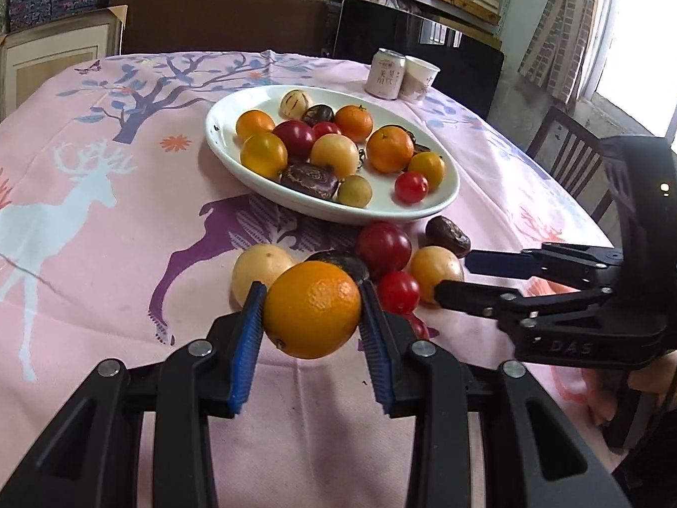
**With respect to the white plate seen at (221, 118), is the pink cloth seen at (110, 229) on the right or the left as seen in the photo?**
Left.

**Left or right: which way does the yellow round fruit seen at (313, 306) travel to reach the pink cloth seen at (110, 229) in this shot?**
Left.

**In the photo, is the pale yellow fruit seen at (263, 263) further right or further left than the paper cup?**
Left.

**With respect to the yellow round fruit seen at (313, 306), where is the pink cloth seen at (110, 229) in depth from the camera: closer or farther?**
Farther.

**if the fingers only open to 2 cm, is the yellow round fruit seen at (313, 306) too wide for them?**
Yes.

**to bring the yellow round fruit seen at (313, 306) to the white plate seen at (221, 118), closer to camera or farther from camera?**
Farther.

**Compared with the pale yellow fruit seen at (263, 263), is the yellow round fruit seen at (313, 306) farther from the camera or closer to it?**
Closer.

